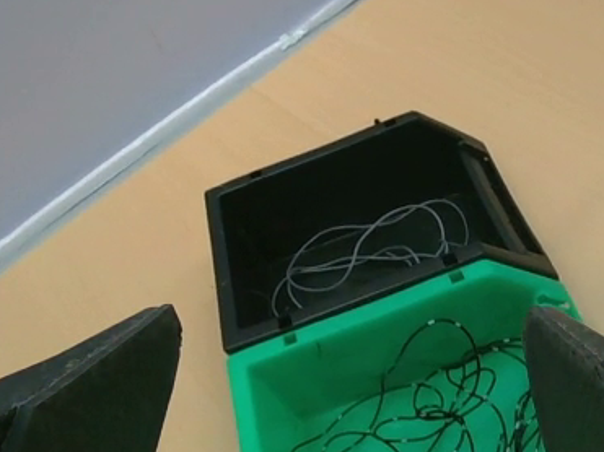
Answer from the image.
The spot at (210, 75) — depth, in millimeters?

610 mm

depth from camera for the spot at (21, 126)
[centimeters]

53.5 cm

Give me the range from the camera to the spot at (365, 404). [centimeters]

35.8 cm

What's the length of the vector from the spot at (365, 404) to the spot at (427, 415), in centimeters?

3.6 cm

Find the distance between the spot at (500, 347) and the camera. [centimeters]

34.9 cm

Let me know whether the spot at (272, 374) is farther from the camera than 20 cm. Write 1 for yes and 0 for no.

1

